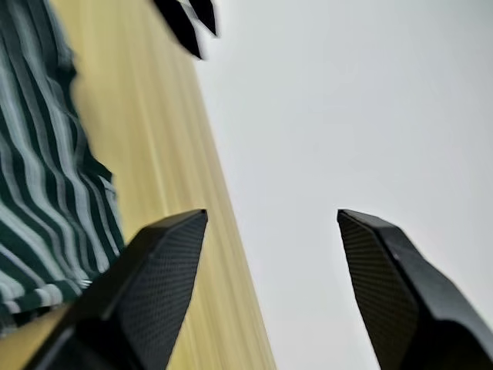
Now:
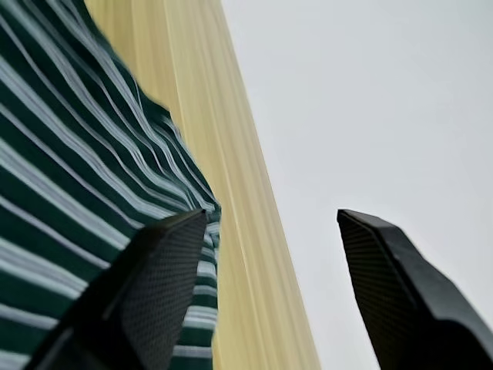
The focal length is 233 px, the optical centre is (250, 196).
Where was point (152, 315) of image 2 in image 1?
on the gripper
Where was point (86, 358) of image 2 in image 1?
on the gripper
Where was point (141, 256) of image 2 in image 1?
on the gripper
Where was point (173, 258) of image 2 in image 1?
on the gripper
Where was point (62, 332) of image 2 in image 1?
on the gripper
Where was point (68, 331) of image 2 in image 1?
on the gripper
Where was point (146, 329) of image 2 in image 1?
on the gripper
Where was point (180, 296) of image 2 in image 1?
on the gripper
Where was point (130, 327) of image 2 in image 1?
on the gripper
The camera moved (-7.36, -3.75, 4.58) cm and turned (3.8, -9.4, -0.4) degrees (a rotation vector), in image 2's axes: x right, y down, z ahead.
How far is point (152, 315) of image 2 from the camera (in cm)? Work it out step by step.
Match in image 1: it moves with the camera, so can't triangulate
Estimated depth ≈ 6.3 cm
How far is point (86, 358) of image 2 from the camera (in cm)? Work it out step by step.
Match in image 1: it moves with the camera, so can't triangulate
Estimated depth ≈ 4.8 cm
